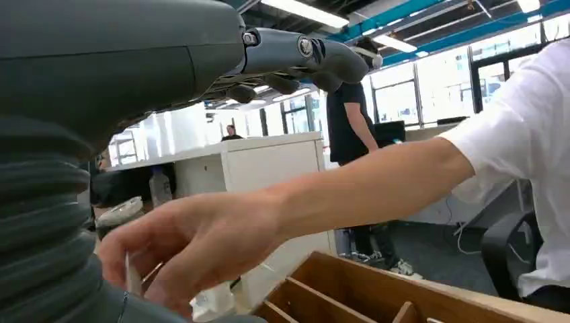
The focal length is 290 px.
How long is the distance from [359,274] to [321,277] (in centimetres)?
3.8

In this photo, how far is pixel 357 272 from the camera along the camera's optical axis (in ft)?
0.64

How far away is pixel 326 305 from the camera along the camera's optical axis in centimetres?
18.6

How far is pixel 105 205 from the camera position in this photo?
92.1cm

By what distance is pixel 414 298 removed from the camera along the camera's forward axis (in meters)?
0.16

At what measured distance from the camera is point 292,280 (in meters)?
0.22

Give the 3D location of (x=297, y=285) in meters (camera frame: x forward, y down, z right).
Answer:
(0.210, 0.088, 0.010)

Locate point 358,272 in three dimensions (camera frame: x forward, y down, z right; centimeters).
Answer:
(19.5, 7.3, 5.0)

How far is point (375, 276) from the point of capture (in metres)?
0.18

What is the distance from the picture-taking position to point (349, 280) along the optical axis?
0.663 ft

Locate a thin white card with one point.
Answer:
[128,274]

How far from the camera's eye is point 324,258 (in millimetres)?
221
